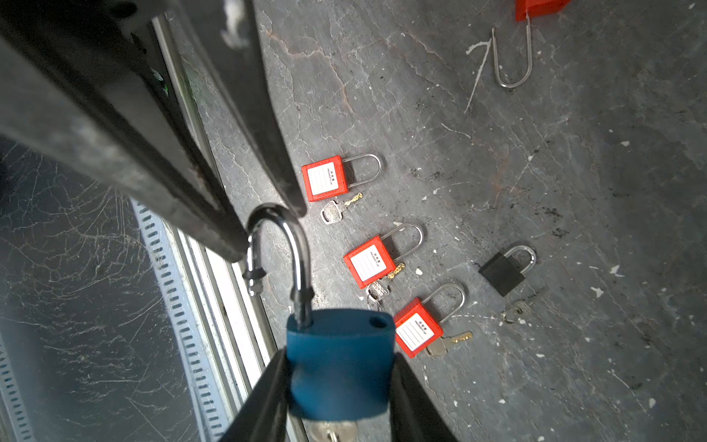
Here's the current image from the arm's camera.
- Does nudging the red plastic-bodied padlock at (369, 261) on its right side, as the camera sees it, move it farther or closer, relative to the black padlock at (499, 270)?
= farther
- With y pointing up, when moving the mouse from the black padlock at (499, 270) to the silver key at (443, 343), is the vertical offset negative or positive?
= negative
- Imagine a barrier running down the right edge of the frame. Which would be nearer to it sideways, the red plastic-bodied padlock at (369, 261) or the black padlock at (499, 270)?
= the black padlock
